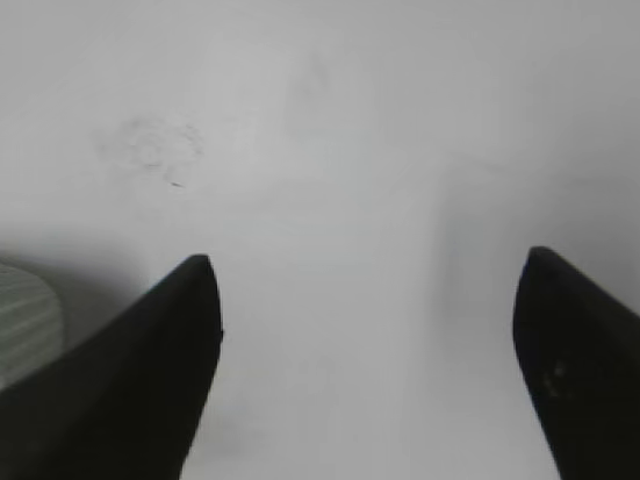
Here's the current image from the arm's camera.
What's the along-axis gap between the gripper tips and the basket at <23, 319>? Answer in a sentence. The along-axis distance from the fingertips to the basket at <23, 319> works out to 0.176 metres.
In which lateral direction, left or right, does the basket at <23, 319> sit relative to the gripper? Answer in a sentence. In this image, the basket at <23, 319> sits on the gripper's left.
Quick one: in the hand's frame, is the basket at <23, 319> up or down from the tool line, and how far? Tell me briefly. Move 0.138 metres down.
